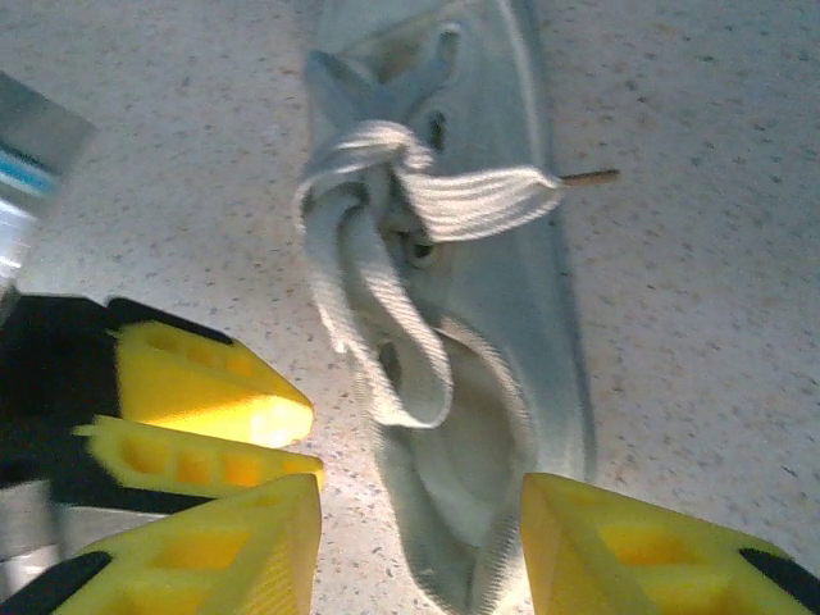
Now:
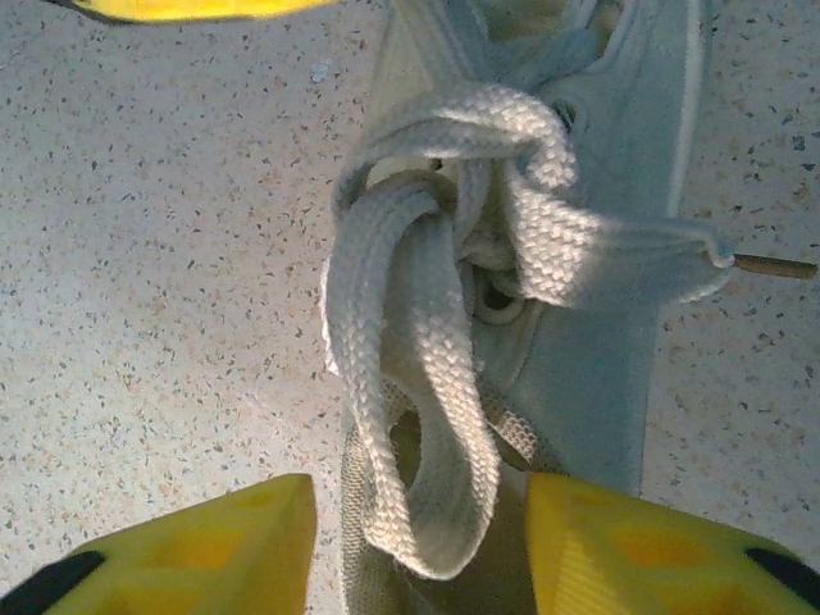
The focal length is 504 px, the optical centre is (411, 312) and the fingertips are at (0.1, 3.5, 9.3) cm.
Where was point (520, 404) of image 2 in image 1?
[452, 310]
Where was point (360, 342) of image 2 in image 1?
[333, 289]
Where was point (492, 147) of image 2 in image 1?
[379, 156]
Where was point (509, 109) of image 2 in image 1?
[382, 132]
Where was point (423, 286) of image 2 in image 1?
[360, 248]
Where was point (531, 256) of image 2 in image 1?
[427, 214]
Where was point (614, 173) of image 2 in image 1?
[481, 148]
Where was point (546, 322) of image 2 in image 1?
[456, 254]
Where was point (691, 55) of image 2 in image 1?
[517, 53]
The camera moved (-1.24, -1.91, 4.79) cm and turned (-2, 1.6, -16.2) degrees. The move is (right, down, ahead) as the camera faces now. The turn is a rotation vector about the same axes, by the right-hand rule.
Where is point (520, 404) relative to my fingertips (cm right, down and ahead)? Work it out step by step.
In image 1: (452, 310)
Lens distortion: small
Without the rotation = (452, 310) rotated by (2, -1.6, 16.2) degrees = (439, 302)
Shift in y = 302 − 404 = -102 px
Pixels from centre = 302 − 312 = -10 px
Depth = (focal length × move down − pixels from centre × move ahead) / shift = (504 × (-1.91) − (-10) × 4.79) / (-102) = (-962.64 − (-47.9)) / (-102) = -914.74 / (-102) = 9.0 cm
Right of the camera = (x − centre x) × depth / focal length = (520 − 411) × 9.0 / 504 = 1.9 cm
Down from the camera = (y − centre y) × depth / focal length = (404 − 312) × 9.0 / 504 = 1.6 cm
Offset = (right, down, depth) − fingertips = (1.9, 1.6, 9.0) − (0.1, 3.5, 9.3) = (1.8, -1.9, -0.3) cm
Is that point where the fingertips would close? maybe
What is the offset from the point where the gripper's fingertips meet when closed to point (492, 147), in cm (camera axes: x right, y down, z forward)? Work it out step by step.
In image 1: (379, 156)
Lens distortion: small
Without the rotation = (379, 156) rotated by (2, -1.6, 16.2) degrees = (412, 132)
Shift in x = 412 − 492 = -80 px
Pixels from centre = 412 − 411 = 1 px
Depth = (focal length × move right − pixels from centre × move ahead) / shift = (504 × (-1.24) − 1 × 4.79) / (-80) = (-624.96 − 4.79) / (-80) = -629.75 / (-80) = 7.9 cm
Right of the camera = (x − centre x) × depth / focal length = (492 − 411) × 7.9 / 504 = 1.3 cm
Down from the camera = (y − centre y) × depth / focal length = (147 − 312) × 7.9 / 504 = -2.6 cm
Offset = (right, down, depth) − fingertips = (1.3, -2.6, 7.9) − (0.1, 3.5, 9.3) = (1.2, -6.1, -1.4) cm
Is that point where the fingertips would close? no
